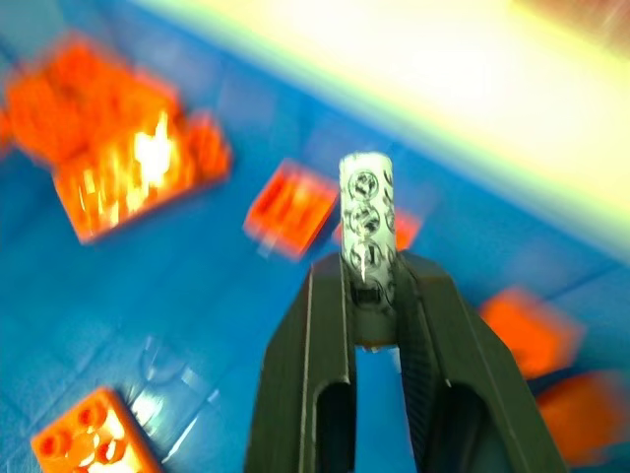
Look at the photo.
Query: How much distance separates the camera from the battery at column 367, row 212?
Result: The battery at column 367, row 212 sits about 9.1 centimeters away.
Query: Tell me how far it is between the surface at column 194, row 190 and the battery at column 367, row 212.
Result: It comes to 13.2 centimeters.
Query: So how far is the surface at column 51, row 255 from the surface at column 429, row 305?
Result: I'd say 19.1 centimeters.
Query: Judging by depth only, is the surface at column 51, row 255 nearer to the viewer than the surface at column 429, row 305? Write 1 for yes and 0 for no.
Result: 0
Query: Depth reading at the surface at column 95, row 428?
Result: I'd estimate 15.4 centimeters.
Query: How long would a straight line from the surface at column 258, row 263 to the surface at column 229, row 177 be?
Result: 4.9 centimeters or so.
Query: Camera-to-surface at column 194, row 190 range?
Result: Approximately 20.0 centimeters.
